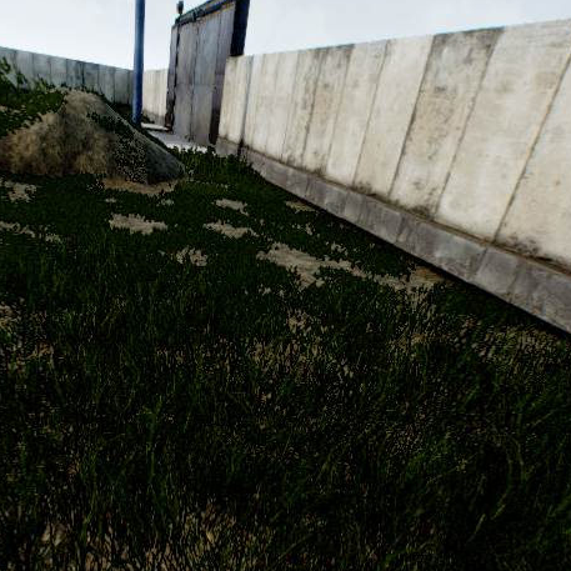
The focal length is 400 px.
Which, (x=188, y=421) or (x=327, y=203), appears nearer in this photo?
(x=188, y=421)

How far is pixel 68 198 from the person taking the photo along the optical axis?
7.51m

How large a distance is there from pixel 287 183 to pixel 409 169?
15.2 ft

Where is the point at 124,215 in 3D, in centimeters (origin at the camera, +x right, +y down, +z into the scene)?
(-307, -132, 734)

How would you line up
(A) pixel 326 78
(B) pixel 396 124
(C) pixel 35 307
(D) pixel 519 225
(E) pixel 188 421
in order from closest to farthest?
(E) pixel 188 421 → (C) pixel 35 307 → (D) pixel 519 225 → (B) pixel 396 124 → (A) pixel 326 78

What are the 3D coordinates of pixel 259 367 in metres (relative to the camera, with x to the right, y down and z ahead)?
(-0.25, 0.73, 3.52)

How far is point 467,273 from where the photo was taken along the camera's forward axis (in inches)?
269

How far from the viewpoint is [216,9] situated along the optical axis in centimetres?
1689

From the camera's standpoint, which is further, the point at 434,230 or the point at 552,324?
the point at 434,230

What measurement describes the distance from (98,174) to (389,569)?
982cm

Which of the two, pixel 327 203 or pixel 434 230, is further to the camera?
pixel 327 203

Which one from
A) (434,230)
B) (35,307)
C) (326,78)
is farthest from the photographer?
(326,78)

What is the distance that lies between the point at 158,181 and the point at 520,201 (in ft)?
26.7

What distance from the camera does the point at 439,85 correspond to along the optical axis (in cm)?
729

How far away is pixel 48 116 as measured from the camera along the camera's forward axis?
9055 millimetres

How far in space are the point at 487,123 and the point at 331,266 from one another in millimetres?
3193

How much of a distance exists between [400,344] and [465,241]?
2.97m

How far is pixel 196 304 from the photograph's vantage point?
4.12 m

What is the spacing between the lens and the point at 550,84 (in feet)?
18.9

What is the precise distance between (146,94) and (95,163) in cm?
2577

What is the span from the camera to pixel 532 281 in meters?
5.97

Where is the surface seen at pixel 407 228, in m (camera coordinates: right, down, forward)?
(2.29, -1.09, 7.92)

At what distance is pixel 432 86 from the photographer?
7.40 m
